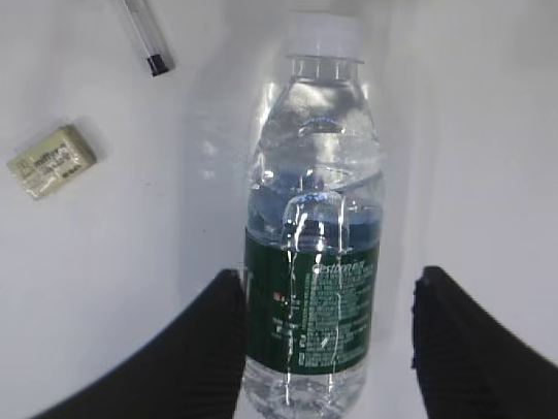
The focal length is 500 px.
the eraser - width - 0.02 meters
